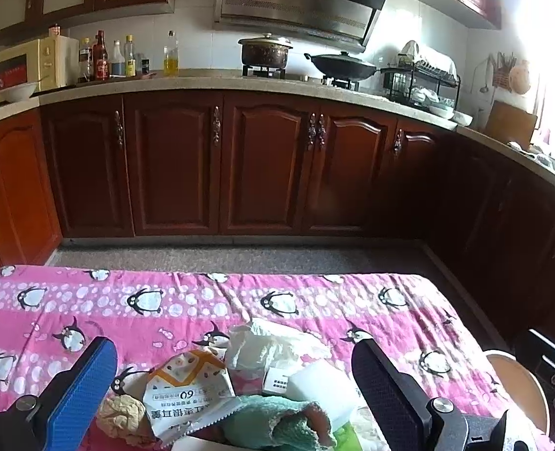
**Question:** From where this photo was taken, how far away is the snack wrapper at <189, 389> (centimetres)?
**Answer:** It's about 24.2cm away.

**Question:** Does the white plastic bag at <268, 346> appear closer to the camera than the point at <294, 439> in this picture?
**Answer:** no

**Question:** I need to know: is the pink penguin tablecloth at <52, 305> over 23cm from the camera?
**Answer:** yes

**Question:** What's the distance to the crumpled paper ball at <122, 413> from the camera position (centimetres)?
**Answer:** 20.0cm or so.

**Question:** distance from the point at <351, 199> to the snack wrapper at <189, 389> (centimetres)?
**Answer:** Looks like 134.0cm.

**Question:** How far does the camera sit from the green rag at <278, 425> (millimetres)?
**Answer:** About 171mm.

